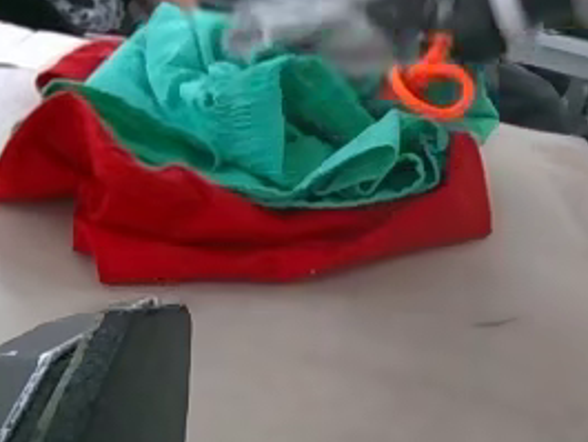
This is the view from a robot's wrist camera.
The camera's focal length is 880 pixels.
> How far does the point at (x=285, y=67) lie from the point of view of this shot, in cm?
39.8
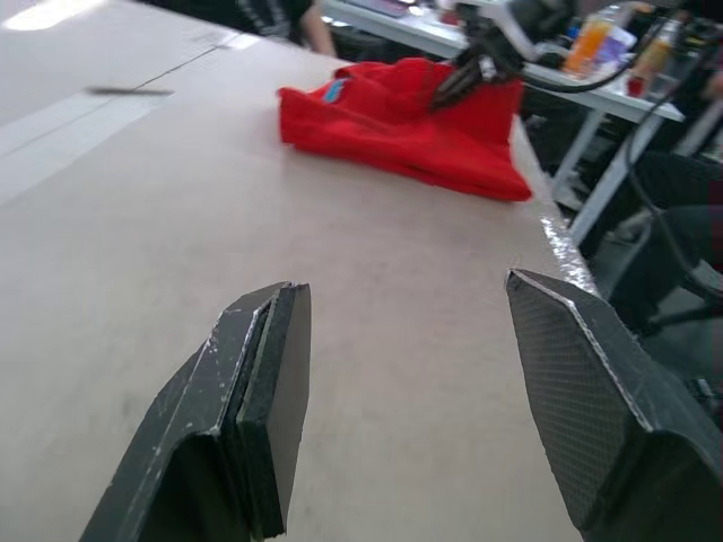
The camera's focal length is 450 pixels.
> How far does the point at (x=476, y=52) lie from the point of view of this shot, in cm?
39.8
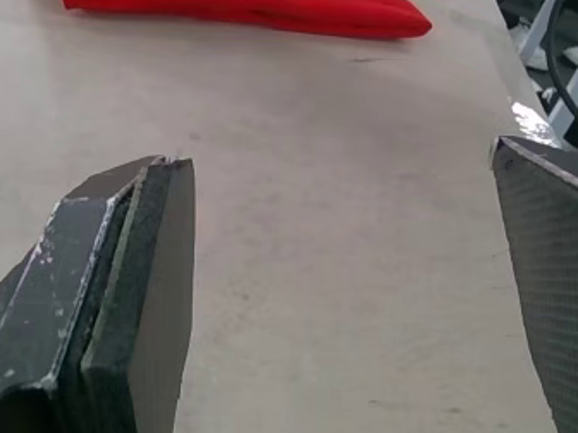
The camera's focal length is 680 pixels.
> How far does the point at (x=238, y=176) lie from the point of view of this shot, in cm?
27.3
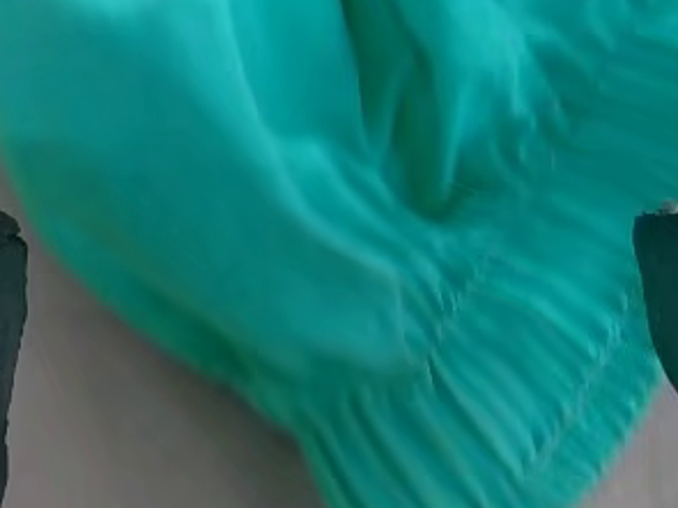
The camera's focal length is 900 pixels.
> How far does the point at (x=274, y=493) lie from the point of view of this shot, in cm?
11.5
